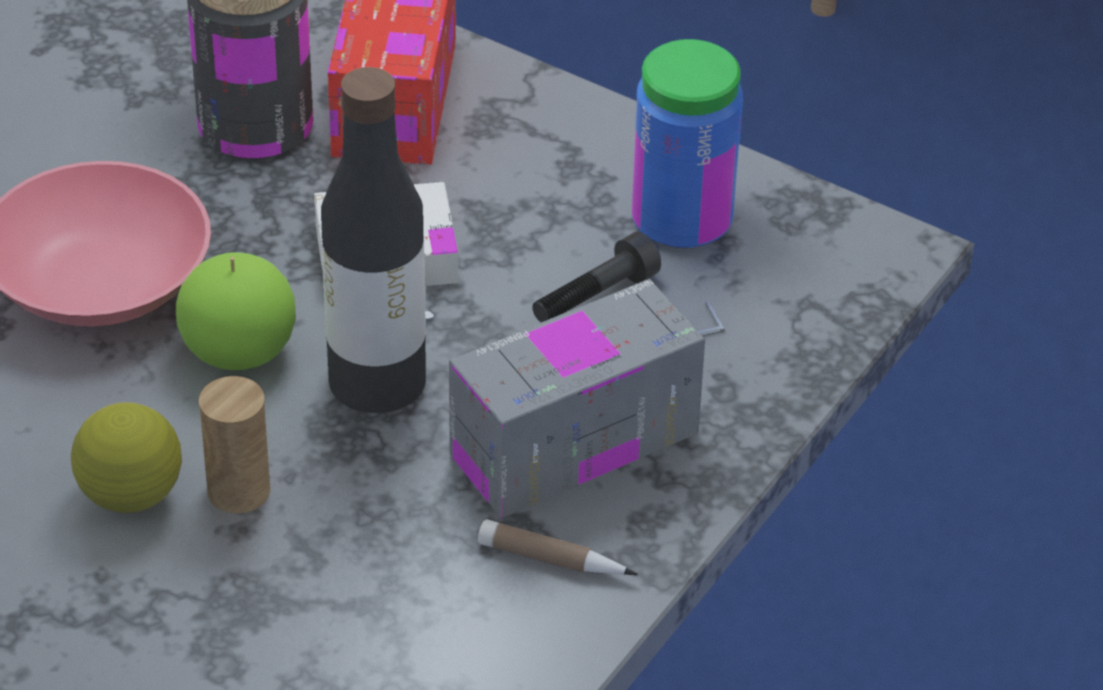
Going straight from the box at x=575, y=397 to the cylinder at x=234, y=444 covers 20 centimeters.
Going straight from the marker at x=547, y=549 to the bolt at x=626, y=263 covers 24 centimeters.
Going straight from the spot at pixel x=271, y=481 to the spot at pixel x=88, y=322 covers 16 centimeters.
